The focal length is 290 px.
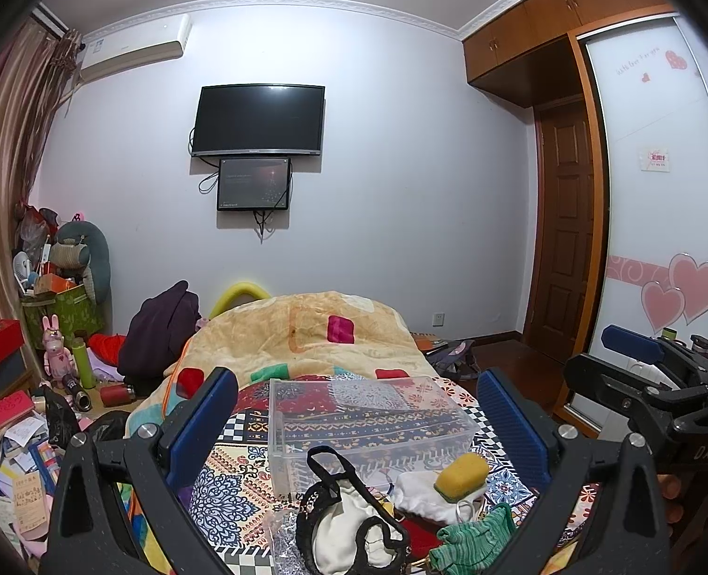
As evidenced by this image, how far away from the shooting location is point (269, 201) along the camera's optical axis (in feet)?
4.734

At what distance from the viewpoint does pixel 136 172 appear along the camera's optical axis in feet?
4.053

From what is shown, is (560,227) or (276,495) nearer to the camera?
(276,495)

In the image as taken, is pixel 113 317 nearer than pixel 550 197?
Yes

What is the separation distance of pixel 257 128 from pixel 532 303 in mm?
2371

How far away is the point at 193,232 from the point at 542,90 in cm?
259.6

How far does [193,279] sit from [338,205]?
94.7 cm

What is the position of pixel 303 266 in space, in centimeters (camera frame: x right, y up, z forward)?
(-29.4, 12.0, 165.2)

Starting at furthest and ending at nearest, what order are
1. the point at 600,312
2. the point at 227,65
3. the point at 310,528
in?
the point at 227,65
the point at 600,312
the point at 310,528

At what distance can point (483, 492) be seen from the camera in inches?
9.51

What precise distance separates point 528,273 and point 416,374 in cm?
192.1

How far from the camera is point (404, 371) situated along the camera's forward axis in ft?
2.508

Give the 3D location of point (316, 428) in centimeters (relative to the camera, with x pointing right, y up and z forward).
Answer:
(-5.9, -21.7, 40.5)

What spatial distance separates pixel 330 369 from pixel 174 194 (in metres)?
1.389

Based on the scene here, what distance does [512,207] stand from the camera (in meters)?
1.972

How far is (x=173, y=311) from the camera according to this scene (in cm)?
82.6

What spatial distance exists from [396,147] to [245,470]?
5.850 ft

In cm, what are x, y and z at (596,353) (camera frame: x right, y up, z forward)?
(113.7, -31.2, 97.3)

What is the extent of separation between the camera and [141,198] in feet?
4.218

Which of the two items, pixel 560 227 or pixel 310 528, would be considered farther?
pixel 560 227

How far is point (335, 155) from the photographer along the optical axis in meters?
1.550

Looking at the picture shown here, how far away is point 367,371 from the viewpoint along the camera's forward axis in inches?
28.62

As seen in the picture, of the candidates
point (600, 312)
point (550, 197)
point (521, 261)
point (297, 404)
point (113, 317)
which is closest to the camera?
point (297, 404)
